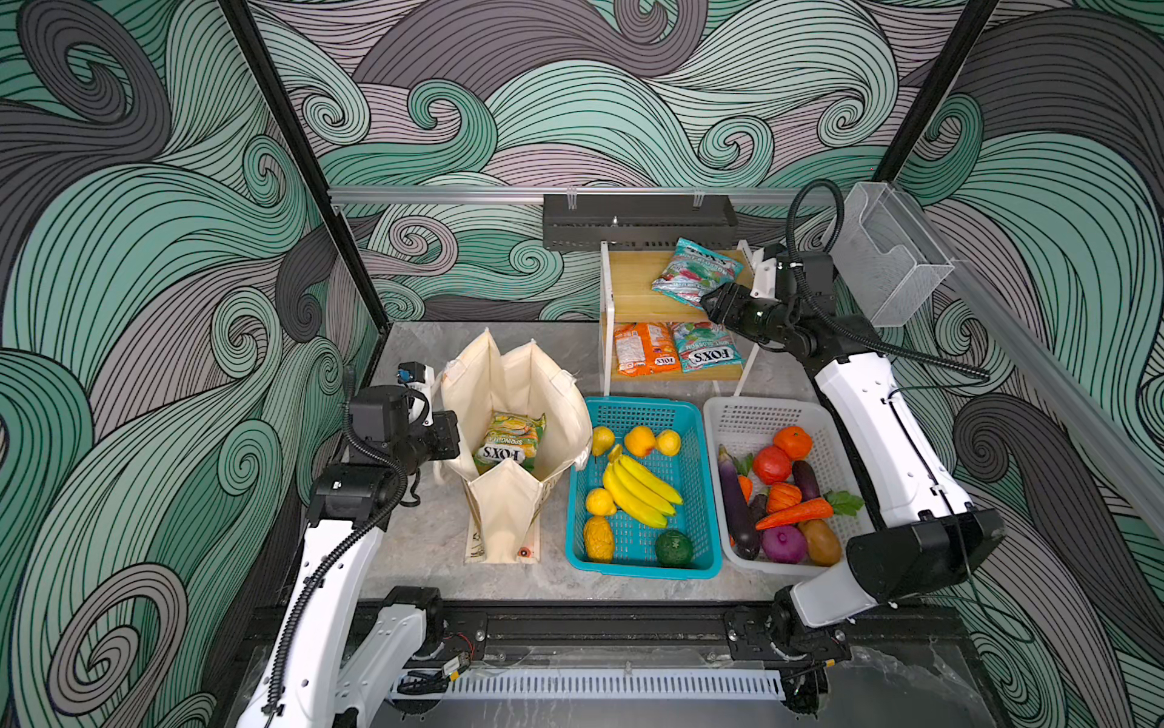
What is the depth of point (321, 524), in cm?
45.3
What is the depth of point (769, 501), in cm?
86.3
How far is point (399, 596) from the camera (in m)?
0.66
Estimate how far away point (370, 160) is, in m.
0.93
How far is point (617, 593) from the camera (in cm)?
80.1
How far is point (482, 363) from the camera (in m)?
0.82
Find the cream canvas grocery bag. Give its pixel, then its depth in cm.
(504, 506), 76.5 cm
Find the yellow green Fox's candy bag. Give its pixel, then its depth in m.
(508, 435), 0.882 m
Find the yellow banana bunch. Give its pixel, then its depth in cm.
(641, 496), 87.8 cm
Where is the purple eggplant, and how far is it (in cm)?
(745, 542), 79.5 cm
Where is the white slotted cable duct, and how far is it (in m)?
(493, 685), 0.711 m
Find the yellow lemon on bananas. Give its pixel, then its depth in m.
(599, 503), 0.849 m
